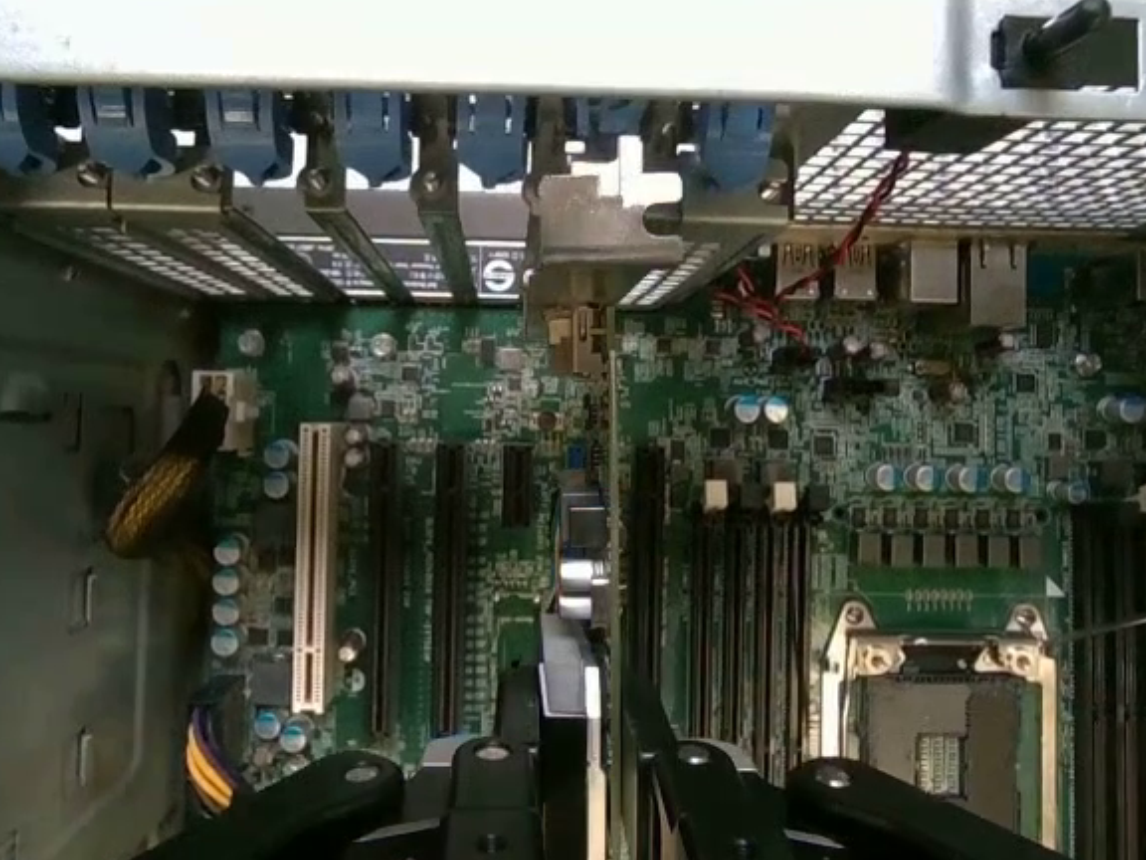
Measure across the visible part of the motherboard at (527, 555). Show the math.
True size: about 27.1 cm
Endpoints: (215, 555), (1071, 555)
Size in pixels = 1071 - 215 = 856 px
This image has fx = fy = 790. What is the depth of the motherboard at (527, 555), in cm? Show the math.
Depth = focal length * true size / size in pixels = 790 * 27.1 / 856 = 25.0 cm
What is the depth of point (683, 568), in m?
0.246
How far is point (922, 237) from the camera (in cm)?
22.1
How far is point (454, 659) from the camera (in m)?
0.242
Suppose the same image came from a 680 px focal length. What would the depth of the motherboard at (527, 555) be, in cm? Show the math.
Depth = focal length * true size / size in pixels = 680 * 27.1 / 856 = 21.5 cm
